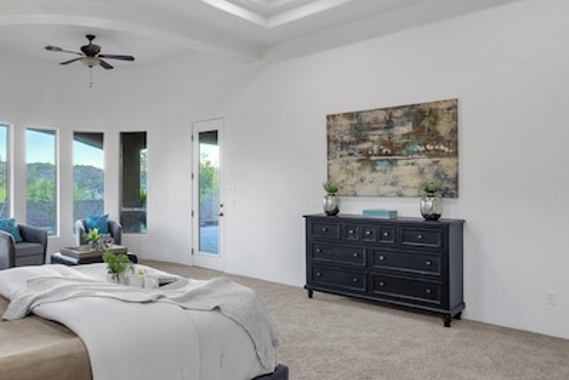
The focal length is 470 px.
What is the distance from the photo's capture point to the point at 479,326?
4.54 metres

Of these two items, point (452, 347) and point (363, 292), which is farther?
point (363, 292)

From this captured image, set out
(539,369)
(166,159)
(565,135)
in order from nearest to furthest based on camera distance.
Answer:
(539,369), (565,135), (166,159)

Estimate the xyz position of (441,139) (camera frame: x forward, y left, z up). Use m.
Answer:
(4.88, -1.53, 0.51)

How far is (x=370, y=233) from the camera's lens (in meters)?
4.87

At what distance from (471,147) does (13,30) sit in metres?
5.67

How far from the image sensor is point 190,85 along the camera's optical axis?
285 inches

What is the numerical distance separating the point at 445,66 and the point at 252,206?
9.77ft

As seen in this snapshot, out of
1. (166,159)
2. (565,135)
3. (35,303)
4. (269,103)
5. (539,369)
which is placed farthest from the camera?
(166,159)

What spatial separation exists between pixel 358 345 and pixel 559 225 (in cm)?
202

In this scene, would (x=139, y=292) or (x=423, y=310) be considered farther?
(x=423, y=310)

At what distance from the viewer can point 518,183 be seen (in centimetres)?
450

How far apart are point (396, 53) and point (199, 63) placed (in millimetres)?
3201

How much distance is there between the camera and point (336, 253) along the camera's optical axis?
16.8ft

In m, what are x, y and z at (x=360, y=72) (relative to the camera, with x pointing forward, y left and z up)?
(5.42, -0.84, 1.34)

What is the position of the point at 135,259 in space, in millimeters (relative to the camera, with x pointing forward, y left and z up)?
(5757, 1914, -888)

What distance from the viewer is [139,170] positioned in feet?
26.3

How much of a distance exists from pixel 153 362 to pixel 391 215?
351 centimetres

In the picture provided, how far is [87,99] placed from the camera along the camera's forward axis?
25.4ft

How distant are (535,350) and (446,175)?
1703 millimetres

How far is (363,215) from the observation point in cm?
510

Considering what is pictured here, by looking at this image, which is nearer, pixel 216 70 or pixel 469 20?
pixel 469 20

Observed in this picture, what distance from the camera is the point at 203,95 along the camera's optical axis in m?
7.06
